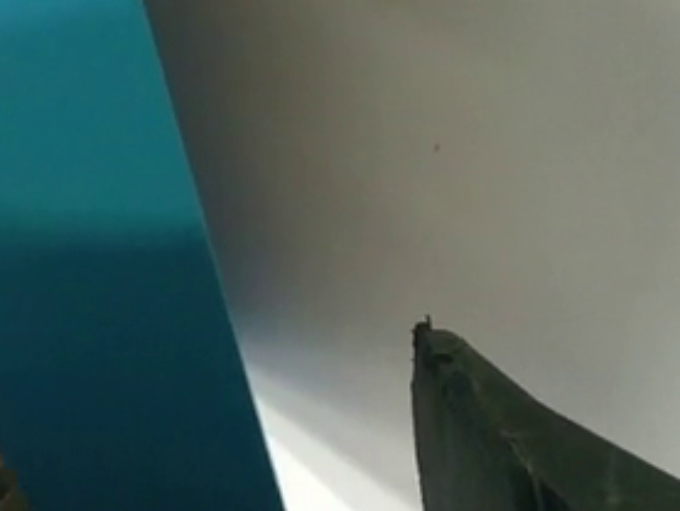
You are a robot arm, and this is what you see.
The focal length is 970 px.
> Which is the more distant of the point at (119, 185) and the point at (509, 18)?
The point at (509, 18).
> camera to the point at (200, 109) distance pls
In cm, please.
Roughly 33.7 centimeters.
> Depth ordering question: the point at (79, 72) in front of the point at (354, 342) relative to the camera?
Yes.
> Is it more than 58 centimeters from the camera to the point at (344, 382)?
No.
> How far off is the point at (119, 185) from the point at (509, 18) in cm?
Roughly 16.4 centimeters.
